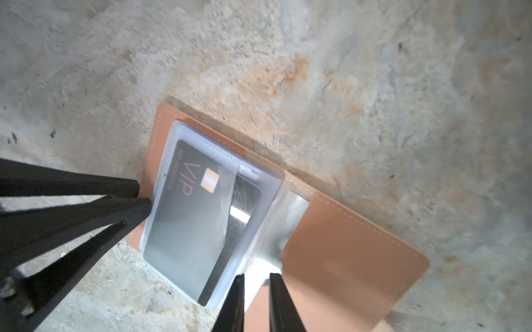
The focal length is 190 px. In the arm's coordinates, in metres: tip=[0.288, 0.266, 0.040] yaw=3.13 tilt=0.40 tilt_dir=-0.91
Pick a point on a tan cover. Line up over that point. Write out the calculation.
Tan cover: pixel (352, 269)
Spot straight below the gripper: (268, 256)
Offset right in the picture ≈ 0.048 m
Offset up in the picture ≈ 0.000 m
Picture right, in the arm's axes = (cos(yaw), sin(yaw)) = (cos(3.13), sin(3.13)) = (-1.000, 0.012)
Picture up, in the arm's axes = (-sin(yaw), cos(yaw)) = (-0.012, -1.000)
Move = offset right · picture right + offset up · picture up = 0.048 · (-1.000, 0.012) + 0.000 · (-0.012, -1.000) = (-0.048, 0.001) m
Goal = tip + move = (0.288, 0.266) + (-0.048, 0.001) = (0.240, 0.267) m
Distance to move = √((-0.048)² + 0.001²) = 0.048 m
Lined up already (within 0.02 m)? 0.048 ≥ 0.02, so no
